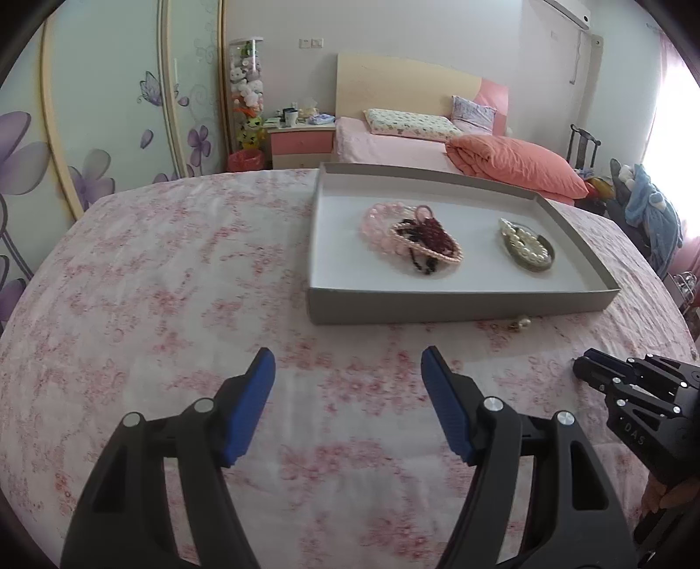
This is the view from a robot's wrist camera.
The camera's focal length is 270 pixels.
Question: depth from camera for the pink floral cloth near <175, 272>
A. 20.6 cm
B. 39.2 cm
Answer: A. 20.6 cm

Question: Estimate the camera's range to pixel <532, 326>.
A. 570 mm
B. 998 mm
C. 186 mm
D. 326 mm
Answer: C. 186 mm

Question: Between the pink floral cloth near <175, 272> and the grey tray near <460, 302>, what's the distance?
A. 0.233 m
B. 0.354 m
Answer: A. 0.233 m

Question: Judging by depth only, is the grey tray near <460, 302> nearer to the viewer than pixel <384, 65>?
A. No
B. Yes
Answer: B. Yes

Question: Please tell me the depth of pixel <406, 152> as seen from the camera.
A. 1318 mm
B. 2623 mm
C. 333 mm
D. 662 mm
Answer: A. 1318 mm

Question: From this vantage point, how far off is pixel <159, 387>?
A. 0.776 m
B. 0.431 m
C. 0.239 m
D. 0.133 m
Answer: D. 0.133 m

